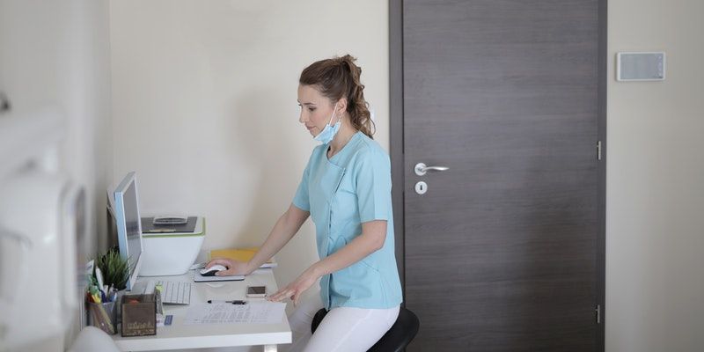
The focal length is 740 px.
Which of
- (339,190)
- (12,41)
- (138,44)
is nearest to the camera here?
(12,41)

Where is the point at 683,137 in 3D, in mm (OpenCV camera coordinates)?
(1482, -171, 3309)

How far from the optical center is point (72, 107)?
5.80 ft

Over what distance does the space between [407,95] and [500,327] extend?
1094mm

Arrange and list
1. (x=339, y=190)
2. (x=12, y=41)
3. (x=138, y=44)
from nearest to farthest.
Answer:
(x=12, y=41)
(x=339, y=190)
(x=138, y=44)

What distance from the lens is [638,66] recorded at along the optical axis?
322cm

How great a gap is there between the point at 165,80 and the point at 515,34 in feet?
4.75

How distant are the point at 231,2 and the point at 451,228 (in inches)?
50.7

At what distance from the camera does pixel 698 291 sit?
3.38 meters

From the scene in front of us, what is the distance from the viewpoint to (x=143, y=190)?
9.51 feet

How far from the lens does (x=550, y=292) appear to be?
10.7ft

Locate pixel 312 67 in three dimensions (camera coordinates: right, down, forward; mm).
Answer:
(-116, -323, 2199)

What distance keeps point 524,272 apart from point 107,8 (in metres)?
2.02

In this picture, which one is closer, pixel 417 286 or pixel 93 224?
pixel 93 224

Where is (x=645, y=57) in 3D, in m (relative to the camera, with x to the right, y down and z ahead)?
(1.28, -0.52, 3.22)

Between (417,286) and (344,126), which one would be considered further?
(417,286)

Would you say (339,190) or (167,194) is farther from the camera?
(167,194)

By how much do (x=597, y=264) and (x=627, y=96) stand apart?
2.47 ft

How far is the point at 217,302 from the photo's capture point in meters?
2.08

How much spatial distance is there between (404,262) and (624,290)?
1046 millimetres

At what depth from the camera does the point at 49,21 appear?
136 centimetres

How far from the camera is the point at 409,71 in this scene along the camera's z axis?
9.93ft

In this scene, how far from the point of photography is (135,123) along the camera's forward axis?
2.88m
